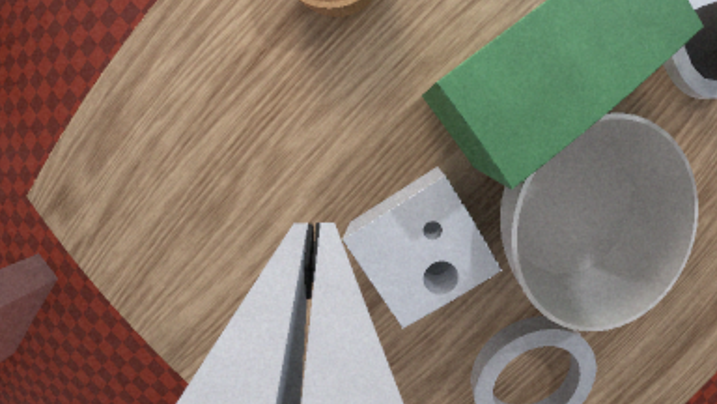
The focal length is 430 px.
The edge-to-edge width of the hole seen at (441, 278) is 2.3 centimeters.
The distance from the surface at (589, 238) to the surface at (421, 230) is 14.7 centimeters.
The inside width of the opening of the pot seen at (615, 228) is 13.2 centimeters.
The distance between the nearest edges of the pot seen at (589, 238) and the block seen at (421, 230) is 0.6 centimeters.
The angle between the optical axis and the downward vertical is 12°.
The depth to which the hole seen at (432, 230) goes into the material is 1.6 centimeters.
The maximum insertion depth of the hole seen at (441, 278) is 3.8 centimeters.
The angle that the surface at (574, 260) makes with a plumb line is 89°.
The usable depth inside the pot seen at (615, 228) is 7.1 centimeters.
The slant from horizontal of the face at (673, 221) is 85°.
